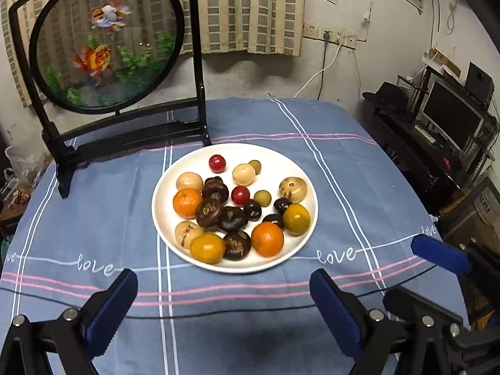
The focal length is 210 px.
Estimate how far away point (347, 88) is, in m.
0.95
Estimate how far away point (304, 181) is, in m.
0.34
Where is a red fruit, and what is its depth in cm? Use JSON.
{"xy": [218, 163], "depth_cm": 37.3}
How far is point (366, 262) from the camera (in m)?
0.27
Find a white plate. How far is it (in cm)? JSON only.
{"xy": [277, 166], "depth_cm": 37.6}
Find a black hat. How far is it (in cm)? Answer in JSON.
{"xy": [389, 97], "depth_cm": 75.5}
